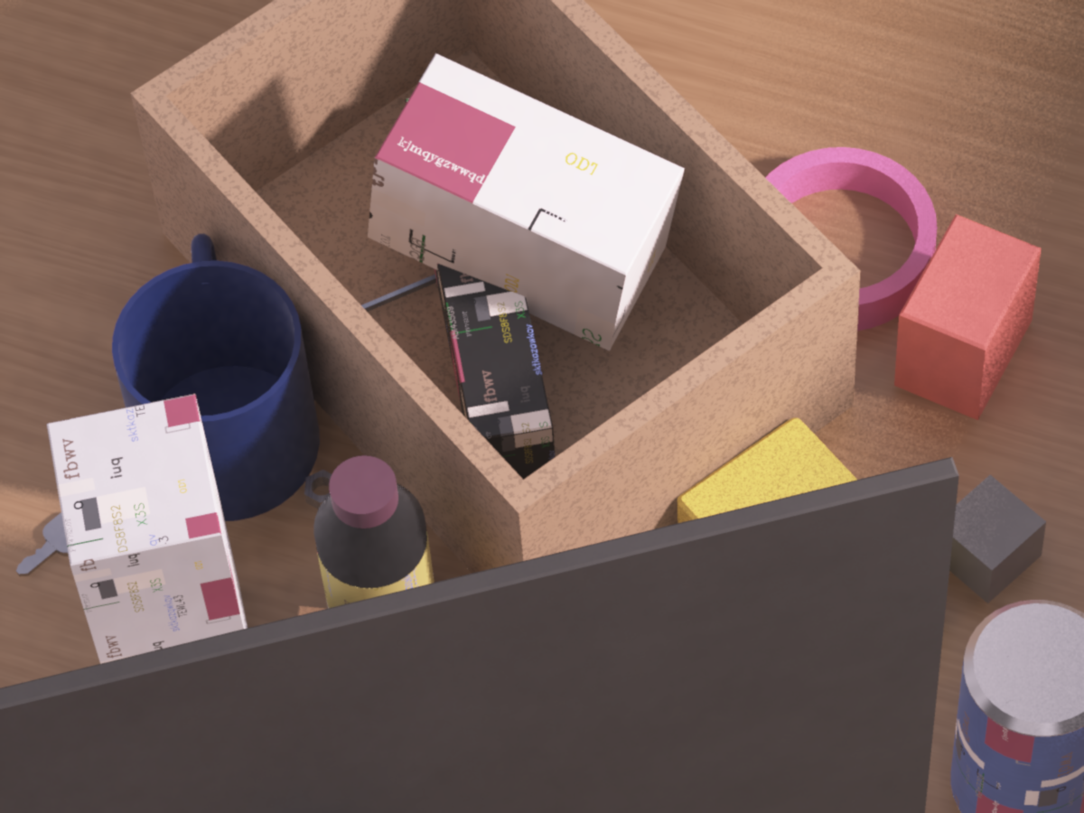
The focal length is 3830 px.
Operator: Please verify whether the lens is less than 3.9 m from the box @ [523, 200]. Answer yes or no.
Robot: yes
Operator: Please verify whether the lens is less than 0.99 m from the block @ [967, 316]. Answer yes or no.
Robot: no
Operator: Please verify whether the lens is less than 1 m from pixel [848, 521]. Answer yes or no.
Robot: no
Operator: Please verify whether the lens is less than 1 m from pixel [942, 672]. Answer yes or no.
Robot: no
Operator: Please verify whether the lens is less than 2 m from pixel [172, 764]. Answer yes or no.
Robot: yes
